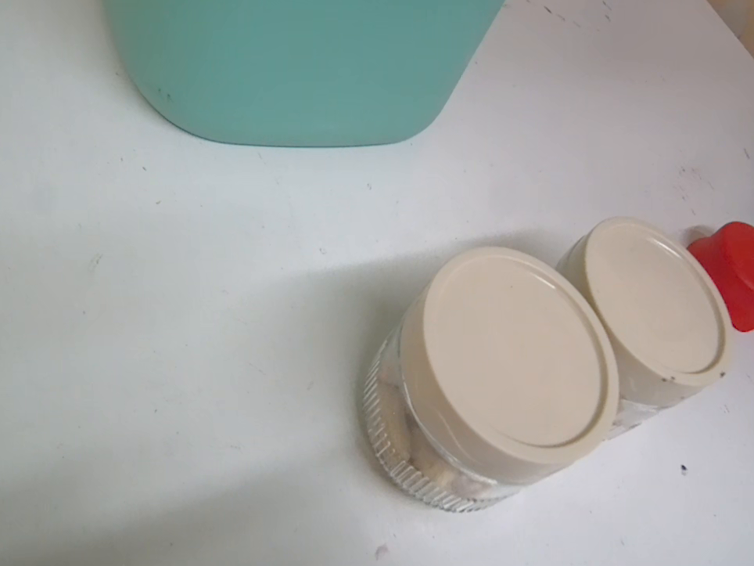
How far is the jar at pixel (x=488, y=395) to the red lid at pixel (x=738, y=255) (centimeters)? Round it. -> 27 cm
